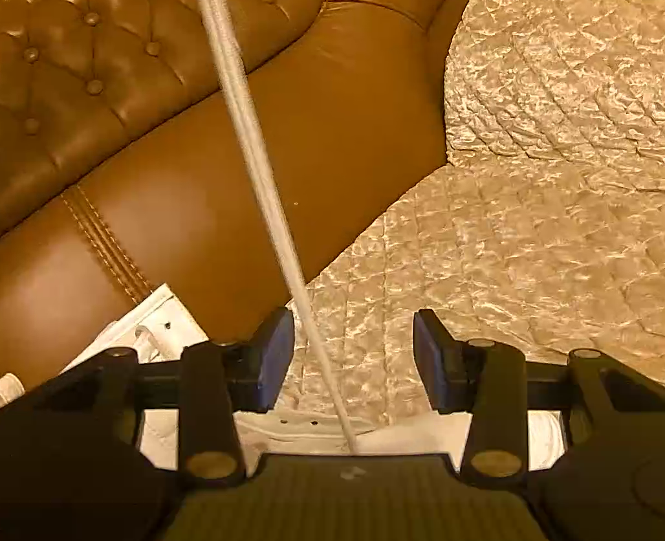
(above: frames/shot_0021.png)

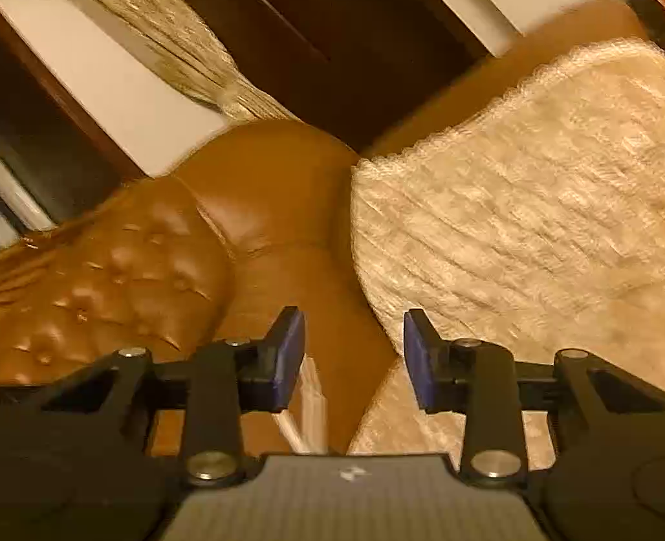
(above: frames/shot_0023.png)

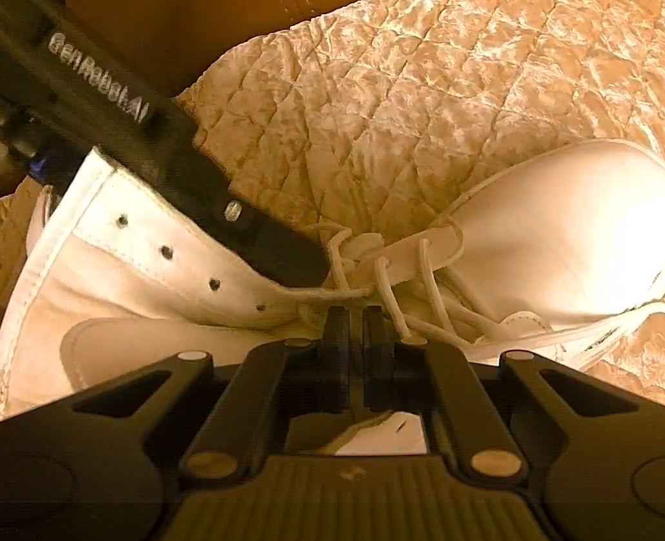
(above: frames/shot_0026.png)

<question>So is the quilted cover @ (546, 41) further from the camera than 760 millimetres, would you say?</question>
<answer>no</answer>
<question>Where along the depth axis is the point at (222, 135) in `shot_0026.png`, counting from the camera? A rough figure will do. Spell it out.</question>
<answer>three hundred ninety-eight millimetres</answer>
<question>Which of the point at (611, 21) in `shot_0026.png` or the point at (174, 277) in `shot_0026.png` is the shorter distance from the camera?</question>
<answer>the point at (174, 277) in `shot_0026.png`</answer>
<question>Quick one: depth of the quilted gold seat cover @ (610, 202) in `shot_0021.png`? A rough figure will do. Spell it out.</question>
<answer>four hundred forty-eight millimetres</answer>
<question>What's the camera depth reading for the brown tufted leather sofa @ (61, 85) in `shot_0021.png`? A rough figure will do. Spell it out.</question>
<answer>four hundred ninety-three millimetres</answer>
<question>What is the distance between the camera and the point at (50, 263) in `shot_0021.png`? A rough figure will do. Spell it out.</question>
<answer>four hundred sixty-four millimetres</answer>
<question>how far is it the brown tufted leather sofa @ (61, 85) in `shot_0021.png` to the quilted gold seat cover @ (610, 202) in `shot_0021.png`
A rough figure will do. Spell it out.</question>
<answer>six hundred fifty millimetres</answer>
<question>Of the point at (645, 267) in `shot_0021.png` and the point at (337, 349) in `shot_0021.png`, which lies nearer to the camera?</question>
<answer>the point at (645, 267) in `shot_0021.png`</answer>
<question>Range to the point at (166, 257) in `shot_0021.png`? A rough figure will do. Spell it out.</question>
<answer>five hundred nineteen millimetres</answer>
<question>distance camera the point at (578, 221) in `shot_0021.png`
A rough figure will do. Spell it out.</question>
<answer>four hundred fifty-three millimetres</answer>
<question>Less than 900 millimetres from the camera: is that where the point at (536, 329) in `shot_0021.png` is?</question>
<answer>yes</answer>
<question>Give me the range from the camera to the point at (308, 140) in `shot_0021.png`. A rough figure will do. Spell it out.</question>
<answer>six hundred four millimetres</answer>
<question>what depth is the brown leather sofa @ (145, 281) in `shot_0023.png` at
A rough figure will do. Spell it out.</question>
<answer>seven hundred thirty-four millimetres</answer>
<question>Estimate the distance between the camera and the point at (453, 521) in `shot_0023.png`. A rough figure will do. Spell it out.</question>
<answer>fifty millimetres</answer>
